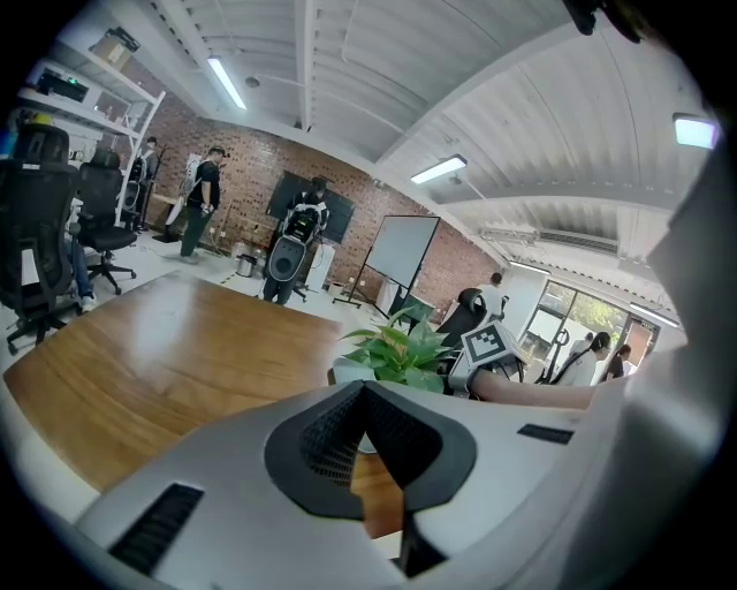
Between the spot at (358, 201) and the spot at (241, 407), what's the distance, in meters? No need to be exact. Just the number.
3.6
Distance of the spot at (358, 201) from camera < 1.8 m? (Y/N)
N
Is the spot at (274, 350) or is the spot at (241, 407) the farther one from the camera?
spot at (274, 350)
